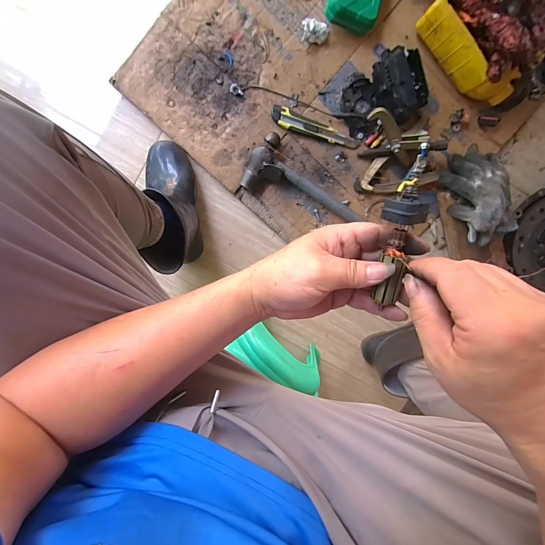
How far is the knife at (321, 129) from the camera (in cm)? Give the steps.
Opposite edges: (271, 110), (357, 148)
Physical span across the view ≈ 19.5 cm
Apparent span = sqrt((357 - 271)^2 + (148 - 110)^2) = 94 px
Focal length ≈ 300 px
Distance = focal length * physical span / apparent span = 300 * 19.5 / 94 = 62.2 cm
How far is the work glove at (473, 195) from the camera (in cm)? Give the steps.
Opposite edges: (458, 153), (485, 246)
Physical span across the view ≈ 19.2 cm
Apparent span = sqrt((485 - 458)^2 + (246 - 153)^2) = 97 px
Distance = focal length * physical span / apparent span = 300 * 19.2 / 97 = 59.4 cm
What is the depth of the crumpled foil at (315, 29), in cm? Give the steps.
Opposite edges: (300, 31), (330, 31)
Physical span across the view ≈ 5.7 cm
Apparent span = 330 - 300 = 30 px
Distance = focal length * physical span / apparent span = 300 * 5.7 / 30 = 57.0 cm
